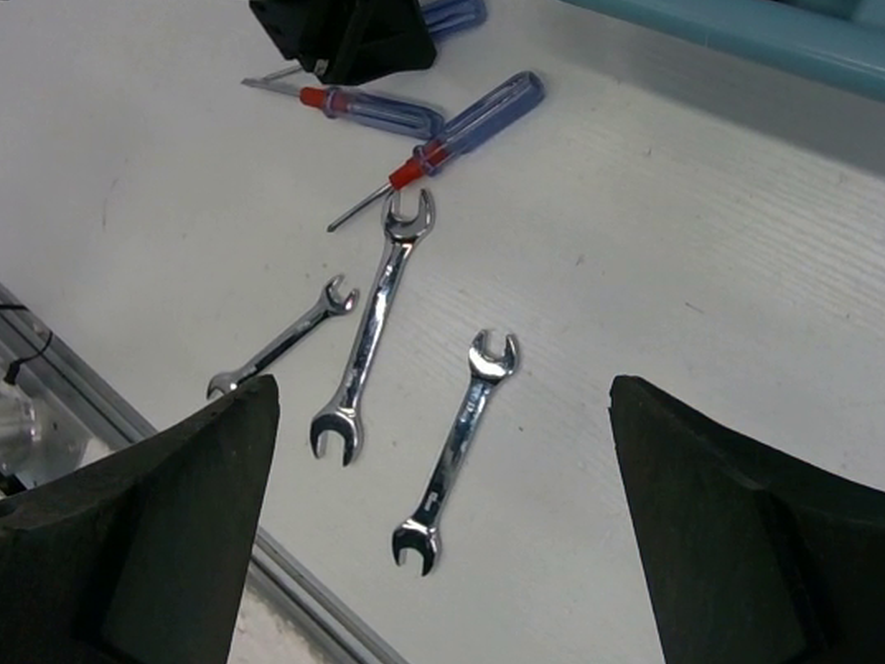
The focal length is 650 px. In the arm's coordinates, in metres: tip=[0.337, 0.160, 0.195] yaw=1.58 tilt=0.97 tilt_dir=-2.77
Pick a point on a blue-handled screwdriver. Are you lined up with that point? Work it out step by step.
Blue-handled screwdriver: pixel (519, 94)
Where the gripper would land if lowered vertically: (631, 348)
Offset right in the image ≈ -0.053 m
Offset up in the image ≈ 0.136 m
Image right, in the arm's axes = (cos(yaw), sin(yaw)) = (cos(1.58), sin(1.58)) = (-0.009, 1.000)
Image up, in the arm's axes = (-sin(yaw), cos(yaw)) = (-1.000, -0.009)
Move = offset right × image right + offset up × image up = -0.053 × (-0.009, 1.000) + 0.136 × (-1.000, -0.009) = (-0.136, -0.054) m
Target = tip + move = (0.337, 0.160) + (-0.136, -0.054) = (0.201, 0.106) m
Distance to move = √((-0.136)² + (-0.054)²) = 0.146 m
Lined up (within 0.02 m)? 0.146 ≥ 0.02, so no
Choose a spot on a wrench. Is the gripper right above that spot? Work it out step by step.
Wrench: pixel (417, 536)
Where the gripper would land if lowered vertically: (631, 348)
Offset right in the image ≈ -0.128 m
Offset up in the image ≈ -0.113 m
Image right, in the arm's axes = (cos(yaw), sin(yaw)) = (cos(1.58), sin(1.58)) = (-0.009, 1.000)
Image up, in the arm's axes = (-sin(yaw), cos(yaw)) = (-1.000, -0.009)
Move = offset right × image right + offset up × image up = -0.128 × (-0.009, 1.000) + (-0.113) × (-1.000, -0.009) = (0.114, -0.127) m
Target = tip + move = (0.337, 0.160) + (0.114, -0.127) = (0.451, 0.033) m
Distance to move = √(0.114² + (-0.127)²) = 0.171 m
Lined up (within 0.02 m)? 0.171 ≥ 0.02, so no
